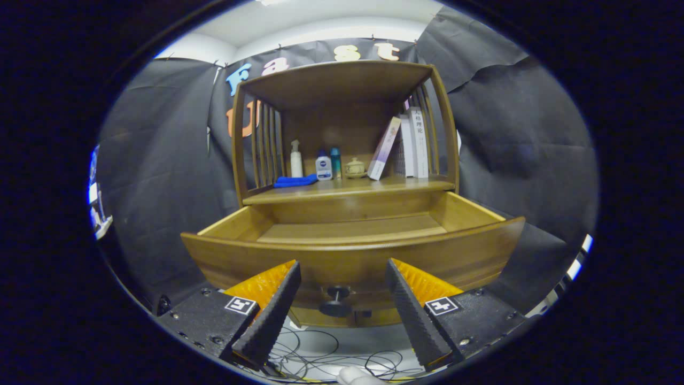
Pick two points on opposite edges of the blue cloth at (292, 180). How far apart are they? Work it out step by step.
True size: about 15.9 cm
Edge pixels: (276, 182), (317, 178)
Size in pixels = sqrt((317 - 276)^2 + (182 - 178)^2) = 41 px
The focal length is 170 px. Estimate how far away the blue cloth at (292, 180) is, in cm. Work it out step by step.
Distance = focal length * true size / size in pixels = 170 * 15.9 / 41 = 65.9 cm
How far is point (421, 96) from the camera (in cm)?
46.9
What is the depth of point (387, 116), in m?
0.691
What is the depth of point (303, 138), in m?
0.718
